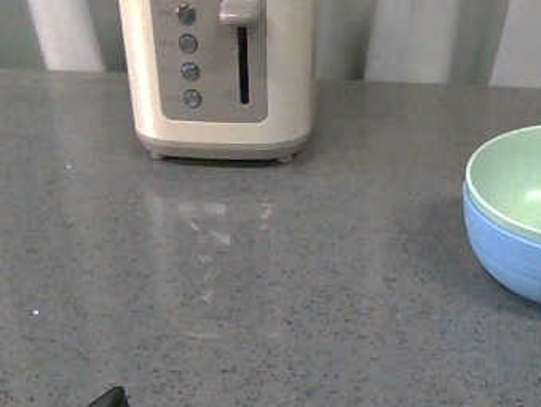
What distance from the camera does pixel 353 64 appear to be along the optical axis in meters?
0.801

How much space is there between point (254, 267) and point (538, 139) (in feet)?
0.678

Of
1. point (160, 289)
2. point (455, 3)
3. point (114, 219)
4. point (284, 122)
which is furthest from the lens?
point (455, 3)

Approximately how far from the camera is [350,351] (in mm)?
335

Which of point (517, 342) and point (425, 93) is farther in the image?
point (425, 93)

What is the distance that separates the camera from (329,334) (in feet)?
1.146

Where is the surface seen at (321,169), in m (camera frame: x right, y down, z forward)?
(0.044, -0.028, 0.553)

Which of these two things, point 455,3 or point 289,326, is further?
point 455,3

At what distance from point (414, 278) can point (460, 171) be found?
183 millimetres

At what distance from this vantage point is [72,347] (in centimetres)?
34.6

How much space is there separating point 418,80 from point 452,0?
9.7cm

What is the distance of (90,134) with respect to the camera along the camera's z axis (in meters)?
0.633

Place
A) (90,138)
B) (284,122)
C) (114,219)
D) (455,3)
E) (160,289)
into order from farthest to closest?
(455,3) > (90,138) > (284,122) > (114,219) > (160,289)

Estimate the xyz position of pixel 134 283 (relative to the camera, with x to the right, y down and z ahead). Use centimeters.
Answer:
(-8.3, 5.0, 39.9)

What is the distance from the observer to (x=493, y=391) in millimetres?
303

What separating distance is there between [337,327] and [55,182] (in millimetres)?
291

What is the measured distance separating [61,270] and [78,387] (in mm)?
115

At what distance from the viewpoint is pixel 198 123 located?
20.79 inches

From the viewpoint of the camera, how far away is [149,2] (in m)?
0.490

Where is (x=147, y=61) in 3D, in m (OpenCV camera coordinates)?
(-0.092, -0.107, 0.511)

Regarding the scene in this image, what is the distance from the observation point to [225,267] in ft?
1.359

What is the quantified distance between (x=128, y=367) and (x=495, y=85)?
2.034ft

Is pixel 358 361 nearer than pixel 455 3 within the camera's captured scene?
Yes
